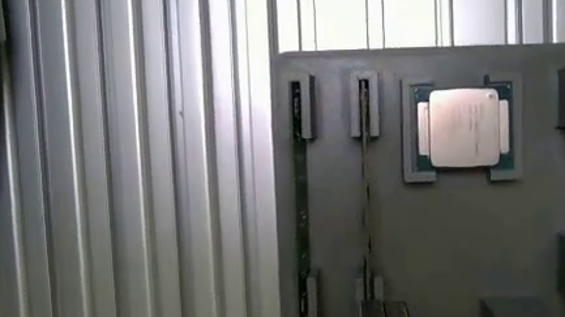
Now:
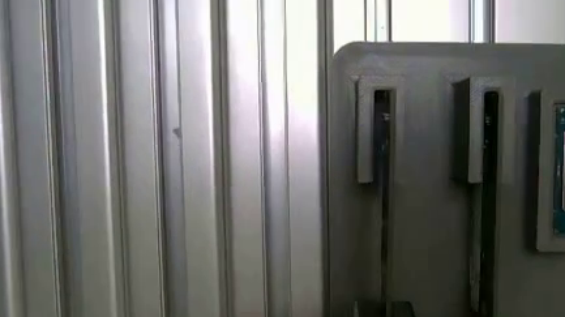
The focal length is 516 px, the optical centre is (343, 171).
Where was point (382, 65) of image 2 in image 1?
[304, 66]
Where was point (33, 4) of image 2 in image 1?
[90, 37]
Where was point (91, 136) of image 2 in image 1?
[128, 118]
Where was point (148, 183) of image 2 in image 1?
[163, 147]
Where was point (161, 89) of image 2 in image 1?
[170, 87]
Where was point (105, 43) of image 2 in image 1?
[134, 59]
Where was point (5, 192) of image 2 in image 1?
[76, 155]
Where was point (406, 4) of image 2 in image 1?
[323, 26]
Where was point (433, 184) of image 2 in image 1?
[341, 141]
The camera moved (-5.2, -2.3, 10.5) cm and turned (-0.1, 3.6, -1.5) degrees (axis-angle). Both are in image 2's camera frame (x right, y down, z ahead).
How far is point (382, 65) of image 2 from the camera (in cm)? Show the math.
In image 1: (304, 66)
Lens distortion: small
Without the rotation = (304, 66) rotated by (0.1, -3.6, 1.5) degrees = (274, 63)
Parallax in x = 274 - 382 = -108 px
Pixels from centre = 274 - 343 = -69 px
Depth = (focal length * move right - pixels from centre * move ahead) / parallax = (516 * (-5.2) - (-69) * 10.5) / (-108) = (-2683.2 - (-724.5)) / (-108) = -1958.7 / (-108) = 18.1 cm
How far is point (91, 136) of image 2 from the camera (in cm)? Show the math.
In image 1: (128, 118)
Lens distortion: small
Without the rotation = (128, 118) rotated by (0.1, -3.6, 1.5) degrees = (90, 109)
Parallax in y = 109 - 136 = -27 px
Pixels from centre = 109 - 171 = -62 px
Depth = (focal length * move down - pixels from centre * move ahead) / parallax = (516 * (-2.3) - (-62) * 10.5) / (-27) = (-1186.8 - (-651)) / (-27) = -535.8 / (-27) = 19.8 cm
